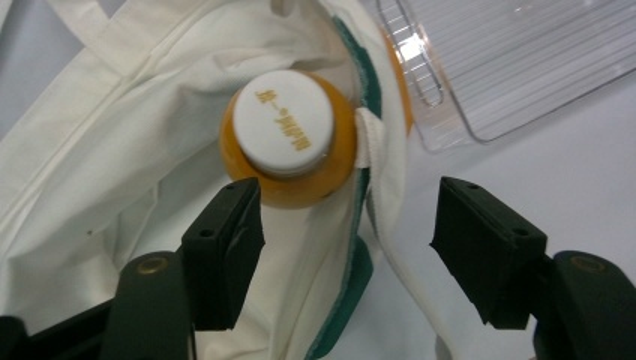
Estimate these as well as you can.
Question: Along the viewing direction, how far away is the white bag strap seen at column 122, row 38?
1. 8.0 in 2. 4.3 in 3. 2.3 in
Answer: 1

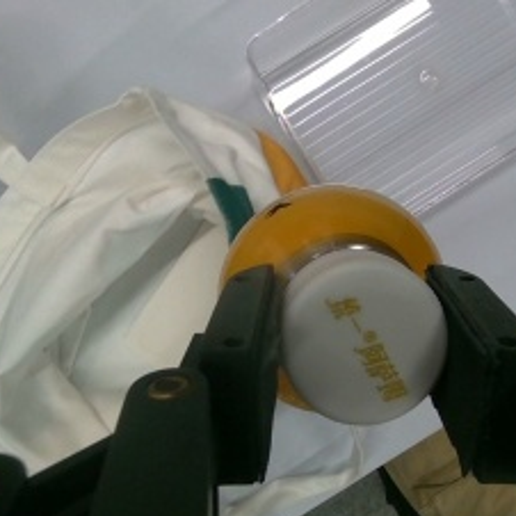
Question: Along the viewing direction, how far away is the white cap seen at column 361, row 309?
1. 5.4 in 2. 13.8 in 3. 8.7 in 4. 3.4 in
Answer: 4

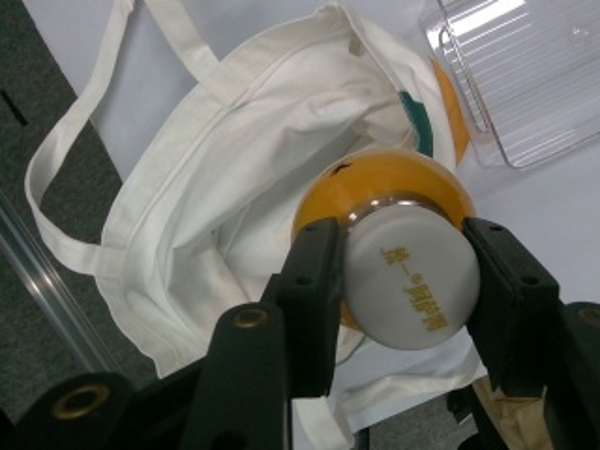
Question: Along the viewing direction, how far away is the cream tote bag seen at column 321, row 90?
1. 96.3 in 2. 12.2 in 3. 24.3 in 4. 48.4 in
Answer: 2

